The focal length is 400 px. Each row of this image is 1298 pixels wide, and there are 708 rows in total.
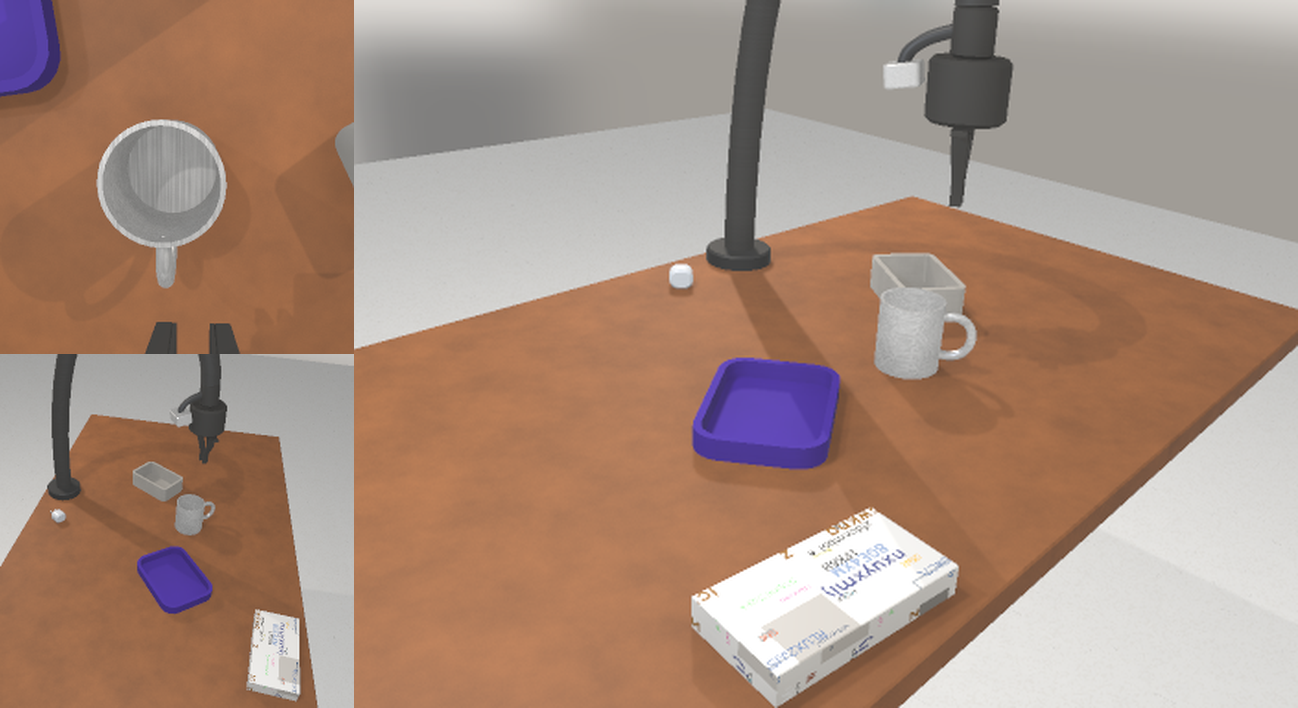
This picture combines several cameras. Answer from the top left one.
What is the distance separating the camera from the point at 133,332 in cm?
31.6

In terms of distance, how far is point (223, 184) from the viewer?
0.216 meters

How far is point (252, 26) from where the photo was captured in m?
0.279

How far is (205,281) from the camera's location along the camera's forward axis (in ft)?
1.005
